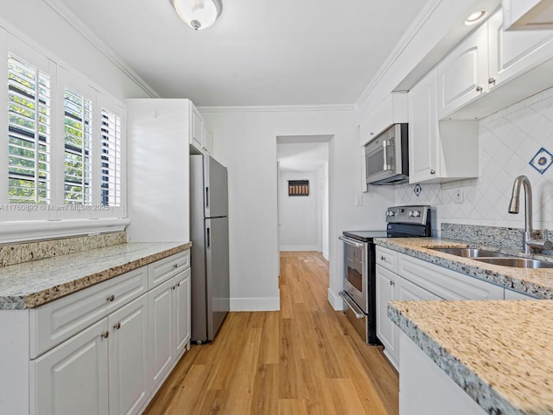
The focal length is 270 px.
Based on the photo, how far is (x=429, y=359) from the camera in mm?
501

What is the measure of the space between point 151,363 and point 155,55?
2.23 meters

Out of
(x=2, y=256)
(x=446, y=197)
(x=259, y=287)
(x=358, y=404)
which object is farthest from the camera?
(x=259, y=287)

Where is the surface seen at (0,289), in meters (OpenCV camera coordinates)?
(-0.94, 0.28, 0.90)

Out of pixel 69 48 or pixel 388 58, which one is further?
pixel 388 58

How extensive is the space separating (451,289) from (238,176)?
239 cm

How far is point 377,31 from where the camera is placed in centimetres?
188

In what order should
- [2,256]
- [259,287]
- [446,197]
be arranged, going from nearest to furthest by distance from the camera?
[2,256], [446,197], [259,287]

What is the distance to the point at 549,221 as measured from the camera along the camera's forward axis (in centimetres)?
141

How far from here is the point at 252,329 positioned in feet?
8.47

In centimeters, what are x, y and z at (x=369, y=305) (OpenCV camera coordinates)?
(79, 83, 226)

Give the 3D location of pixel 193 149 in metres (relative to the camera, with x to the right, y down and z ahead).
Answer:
(-0.79, -0.54, 2.52)

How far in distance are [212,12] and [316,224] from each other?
6.26m

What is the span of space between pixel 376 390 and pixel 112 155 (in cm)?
254

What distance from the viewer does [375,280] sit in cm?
225

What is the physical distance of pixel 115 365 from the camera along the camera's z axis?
48.6 inches

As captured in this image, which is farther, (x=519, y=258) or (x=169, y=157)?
(x=169, y=157)

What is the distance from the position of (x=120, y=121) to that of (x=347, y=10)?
6.28 feet

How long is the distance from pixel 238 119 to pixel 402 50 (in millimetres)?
1824

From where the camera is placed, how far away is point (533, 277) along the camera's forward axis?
0.94 m

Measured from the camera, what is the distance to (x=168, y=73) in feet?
7.97

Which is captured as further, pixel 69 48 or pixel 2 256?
pixel 69 48

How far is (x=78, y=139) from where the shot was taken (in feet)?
5.80
